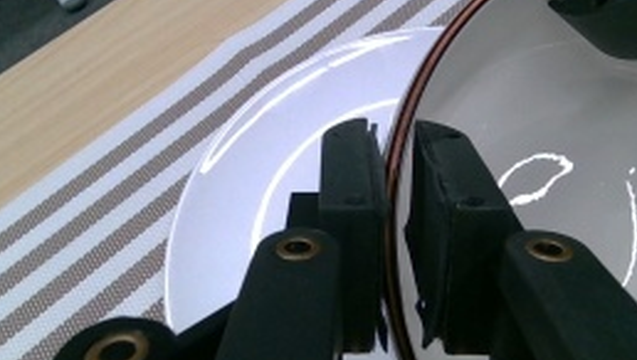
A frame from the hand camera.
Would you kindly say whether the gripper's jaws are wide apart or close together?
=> Close together
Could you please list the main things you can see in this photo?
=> I can see a black gripper, two round dishes, a striped mat and a light wooden surface.
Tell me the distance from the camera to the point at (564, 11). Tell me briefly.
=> 3.8 inches, roughly.
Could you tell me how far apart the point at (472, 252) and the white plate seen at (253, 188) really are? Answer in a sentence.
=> That's roughly 6.8 inches.
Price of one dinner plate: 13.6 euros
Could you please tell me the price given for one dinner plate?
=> 13.6 euros
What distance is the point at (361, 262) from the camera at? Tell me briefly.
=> Depth: 2.8 inches.
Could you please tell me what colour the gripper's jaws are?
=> The gripper's jaws are black.
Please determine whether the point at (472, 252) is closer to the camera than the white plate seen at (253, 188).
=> yep
